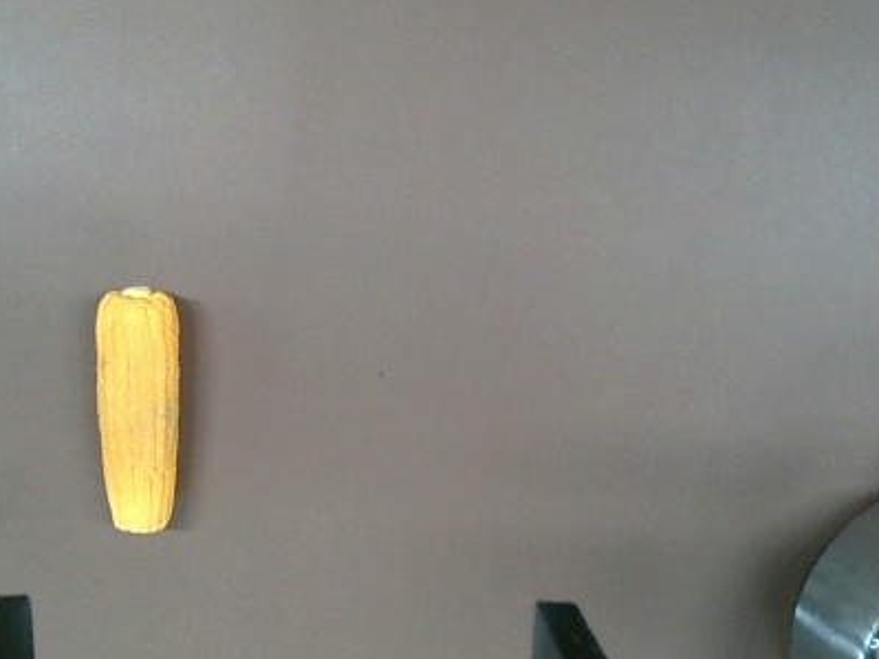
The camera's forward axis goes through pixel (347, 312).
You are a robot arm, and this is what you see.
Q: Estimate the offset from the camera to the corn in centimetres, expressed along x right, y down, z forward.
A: (-12.8, 5.8, 52.5)
